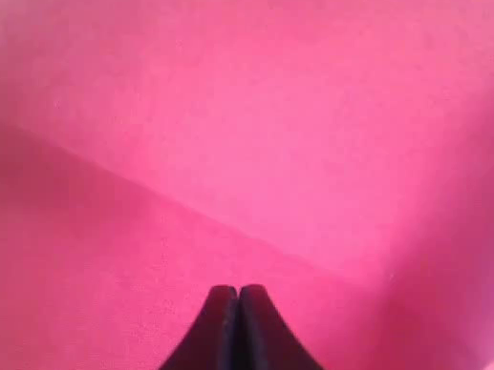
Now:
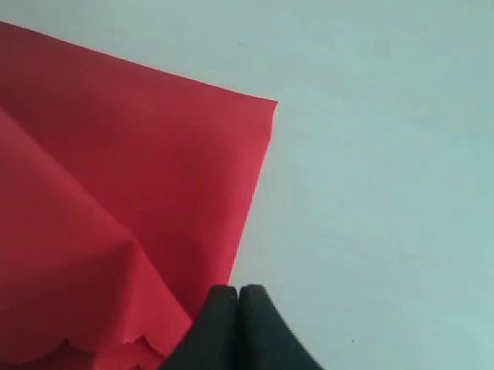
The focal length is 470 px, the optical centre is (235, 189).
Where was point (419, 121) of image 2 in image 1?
out of view
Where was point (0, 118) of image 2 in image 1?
out of view
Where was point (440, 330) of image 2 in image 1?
out of view
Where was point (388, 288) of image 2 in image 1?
out of view
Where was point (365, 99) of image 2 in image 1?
out of view
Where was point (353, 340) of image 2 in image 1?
out of view
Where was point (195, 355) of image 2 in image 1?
on the gripper
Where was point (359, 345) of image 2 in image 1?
out of view
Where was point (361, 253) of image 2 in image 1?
out of view
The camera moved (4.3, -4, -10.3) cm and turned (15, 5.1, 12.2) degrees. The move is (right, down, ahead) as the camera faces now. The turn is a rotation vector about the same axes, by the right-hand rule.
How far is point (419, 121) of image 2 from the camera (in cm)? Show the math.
In image 1: out of view, so can't triangulate
Depth by eye ~ 29.2 cm
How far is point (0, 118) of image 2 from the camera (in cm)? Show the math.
In image 1: out of view, so can't triangulate
Depth by eye ~ 25.7 cm
